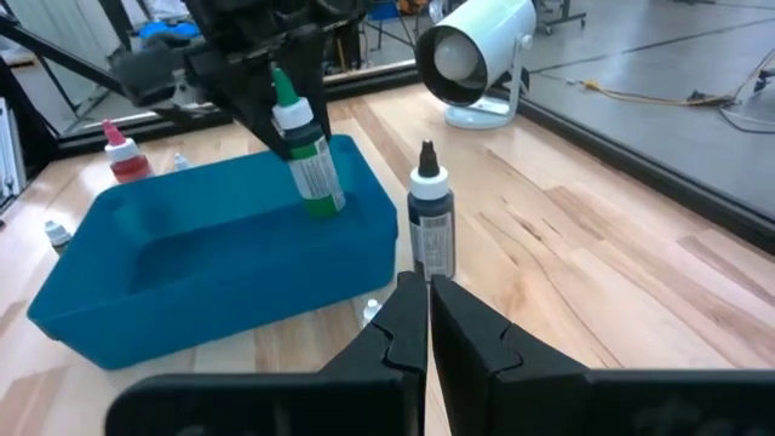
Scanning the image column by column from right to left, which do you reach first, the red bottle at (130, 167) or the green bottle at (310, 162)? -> the green bottle
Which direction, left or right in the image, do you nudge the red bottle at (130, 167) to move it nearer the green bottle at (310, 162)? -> right
